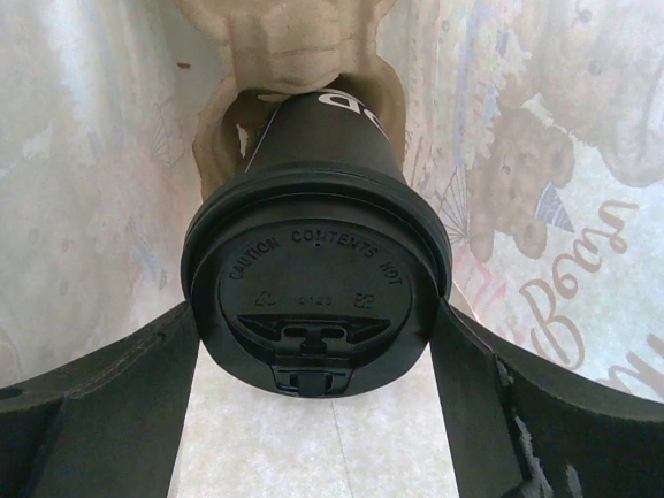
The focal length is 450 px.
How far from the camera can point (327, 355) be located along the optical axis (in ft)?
0.433

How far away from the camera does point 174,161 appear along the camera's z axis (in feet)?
0.823

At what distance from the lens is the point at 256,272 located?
0.122m

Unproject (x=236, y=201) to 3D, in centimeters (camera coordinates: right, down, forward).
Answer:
(-2.5, -1.2, 11.9)

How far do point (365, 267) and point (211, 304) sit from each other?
4.5 centimetres

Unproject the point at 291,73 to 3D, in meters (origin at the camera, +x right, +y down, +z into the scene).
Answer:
(-0.019, -0.082, 0.209)

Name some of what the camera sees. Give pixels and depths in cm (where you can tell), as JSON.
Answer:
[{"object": "takeout coffee", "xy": [318, 292], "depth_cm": 12.5}, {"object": "moulded pulp holder", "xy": [296, 23]}]

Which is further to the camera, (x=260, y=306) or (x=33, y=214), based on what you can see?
(x=33, y=214)

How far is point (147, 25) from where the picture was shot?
20.5cm

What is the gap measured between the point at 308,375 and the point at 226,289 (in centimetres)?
3.6

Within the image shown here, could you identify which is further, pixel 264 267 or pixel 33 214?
pixel 33 214

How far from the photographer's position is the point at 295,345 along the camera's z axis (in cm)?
13.2

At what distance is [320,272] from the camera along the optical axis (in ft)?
0.399

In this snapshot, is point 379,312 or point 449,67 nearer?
point 379,312

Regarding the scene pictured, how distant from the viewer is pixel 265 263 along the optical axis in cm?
12.1

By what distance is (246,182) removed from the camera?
0.120 metres

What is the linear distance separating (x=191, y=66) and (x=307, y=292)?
155 millimetres

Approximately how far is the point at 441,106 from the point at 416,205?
0.169 meters
